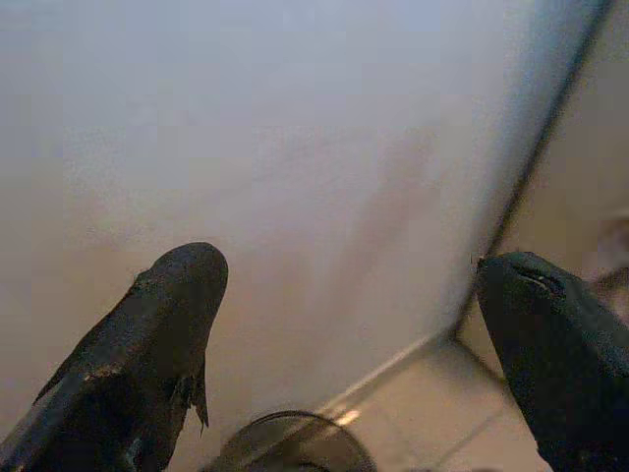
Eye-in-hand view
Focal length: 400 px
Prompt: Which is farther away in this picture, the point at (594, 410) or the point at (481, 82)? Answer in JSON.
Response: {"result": "point at (481, 82)"}

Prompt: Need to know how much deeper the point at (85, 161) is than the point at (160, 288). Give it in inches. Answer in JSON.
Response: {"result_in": 6.0}

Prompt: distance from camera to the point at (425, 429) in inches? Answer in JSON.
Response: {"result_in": 33.2}

